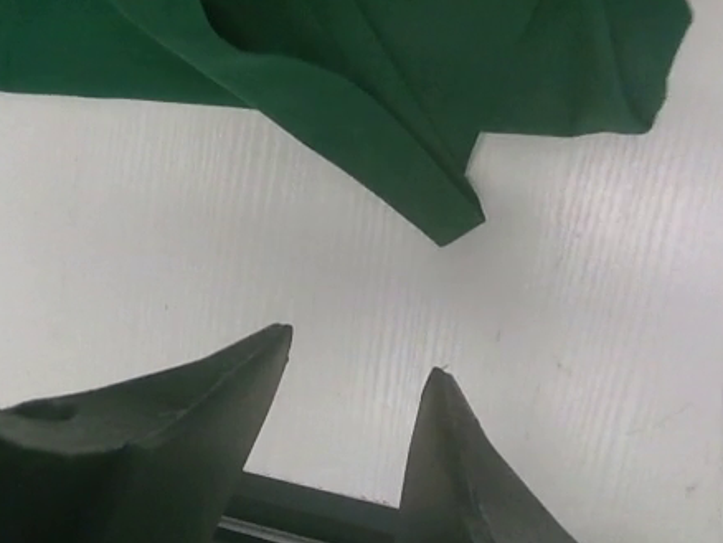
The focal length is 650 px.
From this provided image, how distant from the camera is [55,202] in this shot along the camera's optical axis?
1.020 feet

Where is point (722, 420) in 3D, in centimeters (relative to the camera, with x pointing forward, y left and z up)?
(26.1, -15.2, -6.2)

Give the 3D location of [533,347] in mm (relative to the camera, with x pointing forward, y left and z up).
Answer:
(272, -75, -32)

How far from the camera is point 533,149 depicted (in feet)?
0.85

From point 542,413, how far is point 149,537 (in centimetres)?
22.7

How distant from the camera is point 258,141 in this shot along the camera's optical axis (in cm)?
28.3

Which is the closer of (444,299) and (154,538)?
(154,538)

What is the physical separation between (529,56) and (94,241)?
212mm

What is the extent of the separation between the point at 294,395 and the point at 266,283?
0.171 feet

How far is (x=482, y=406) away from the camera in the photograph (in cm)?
27.9

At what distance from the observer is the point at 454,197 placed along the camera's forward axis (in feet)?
0.84

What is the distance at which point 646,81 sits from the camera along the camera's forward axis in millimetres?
241

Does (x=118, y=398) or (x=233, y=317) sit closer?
(x=118, y=398)

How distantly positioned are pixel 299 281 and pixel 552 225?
11.1 centimetres

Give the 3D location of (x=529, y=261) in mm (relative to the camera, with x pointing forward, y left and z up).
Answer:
(268, -72, 4)

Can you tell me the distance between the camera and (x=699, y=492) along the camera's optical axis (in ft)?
0.88

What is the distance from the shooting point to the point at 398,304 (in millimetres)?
281

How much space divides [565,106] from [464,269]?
3.04 inches

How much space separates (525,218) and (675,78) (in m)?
0.08

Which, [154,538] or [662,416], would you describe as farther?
[662,416]

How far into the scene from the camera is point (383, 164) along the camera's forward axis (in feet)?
0.84
